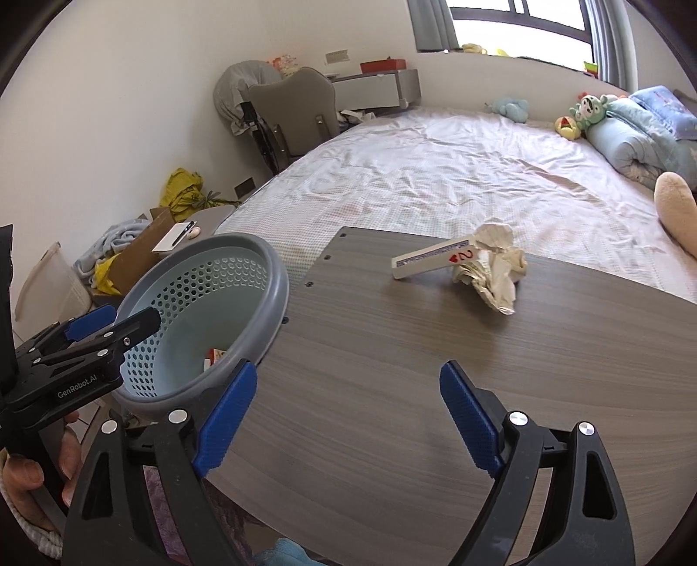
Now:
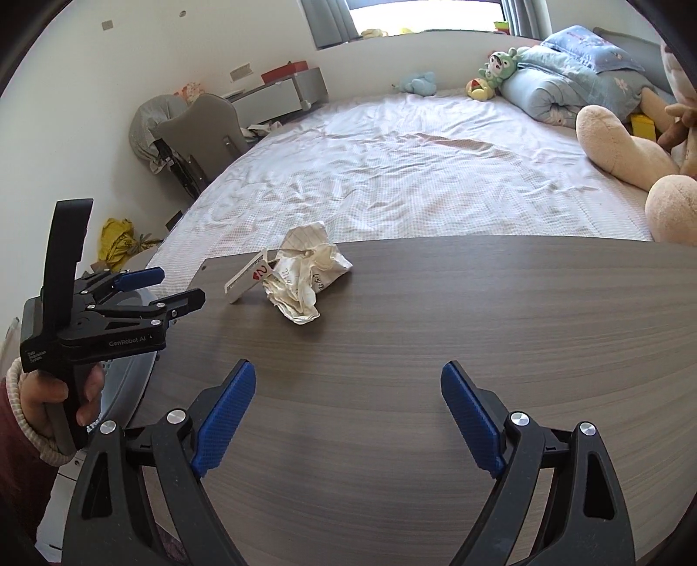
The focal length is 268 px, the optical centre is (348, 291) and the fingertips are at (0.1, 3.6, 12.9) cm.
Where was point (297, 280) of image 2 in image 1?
[492, 273]
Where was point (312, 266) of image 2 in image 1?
[509, 264]
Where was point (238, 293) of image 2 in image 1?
[415, 270]
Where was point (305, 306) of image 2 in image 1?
[503, 299]
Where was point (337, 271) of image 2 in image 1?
[521, 274]
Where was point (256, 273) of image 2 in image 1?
[456, 255]
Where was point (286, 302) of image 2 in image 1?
[488, 291]
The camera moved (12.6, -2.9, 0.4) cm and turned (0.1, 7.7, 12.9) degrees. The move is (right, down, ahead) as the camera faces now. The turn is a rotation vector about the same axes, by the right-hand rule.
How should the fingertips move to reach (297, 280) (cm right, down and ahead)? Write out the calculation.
Same point in image 1: (492, 273)
Lens distortion: too large to triangulate
Depth ≈ 20.3 cm
Right of the camera ≈ -4.0 cm
Down from the camera ≈ -0.9 cm
From the fingertips = (right, down, depth) - fingertips = (-4.0, -0.9, 20.3) - (0.1, 3.6, 12.9) = (-4.1, -4.5, 7.4) cm
Between the fingers? no
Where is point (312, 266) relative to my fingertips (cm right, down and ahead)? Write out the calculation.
Same point in image 1: (509, 264)
Lens distortion: too large to triangulate
Depth ≈ 20.9 cm
Right of the camera = (x - centre x) × depth / focal length = (312 - 348) × 20.9 / 268 = -2.8 cm
Down from the camera = (y - centre y) × depth / focal length = (266 - 291) × 20.9 / 268 = -1.9 cm
From the fingertips = (right, down, depth) - fingertips = (-2.8, -1.9, 20.9) - (0.1, 3.6, 12.9) = (-2.9, -5.5, 8.0) cm
Between the fingers? no
